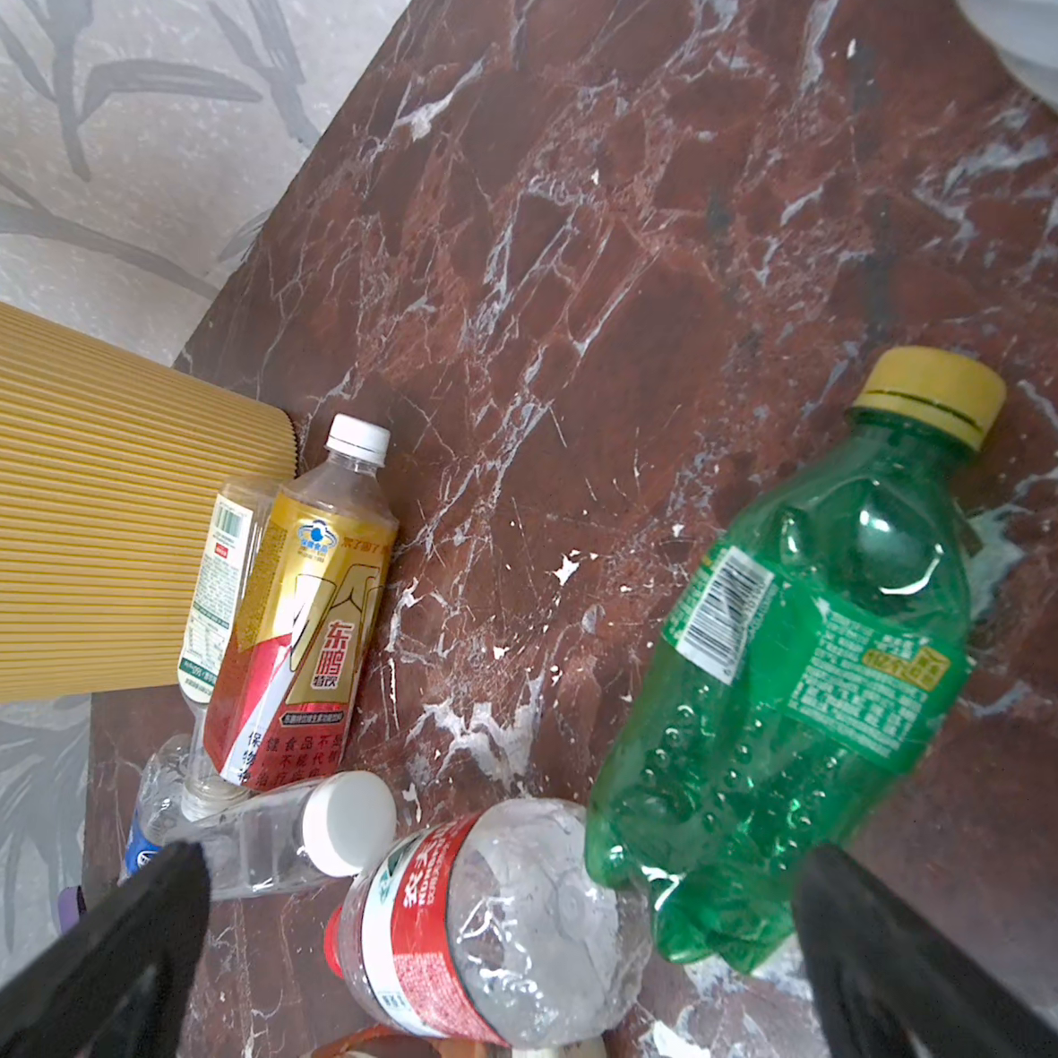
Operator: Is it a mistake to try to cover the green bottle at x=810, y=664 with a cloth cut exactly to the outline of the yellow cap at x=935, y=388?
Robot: yes
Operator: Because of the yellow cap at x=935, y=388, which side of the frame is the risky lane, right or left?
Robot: right
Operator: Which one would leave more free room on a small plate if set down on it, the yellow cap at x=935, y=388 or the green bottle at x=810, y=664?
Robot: the yellow cap
